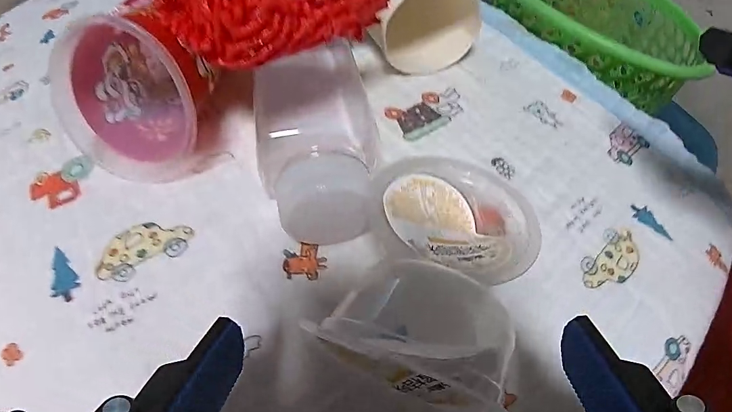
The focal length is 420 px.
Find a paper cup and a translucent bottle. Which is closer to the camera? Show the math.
Paper cup: at (428, 28), depth ≈ 25.9 cm
Translucent bottle: at (316, 125), depth ≈ 17.3 cm
Compare the depths: 17.3 < 25.9
Closer to the camera: translucent bottle
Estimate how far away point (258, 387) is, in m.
0.140
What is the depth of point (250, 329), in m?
0.154
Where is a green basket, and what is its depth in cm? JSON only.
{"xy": [609, 18], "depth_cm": 46.9}
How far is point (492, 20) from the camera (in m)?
0.334
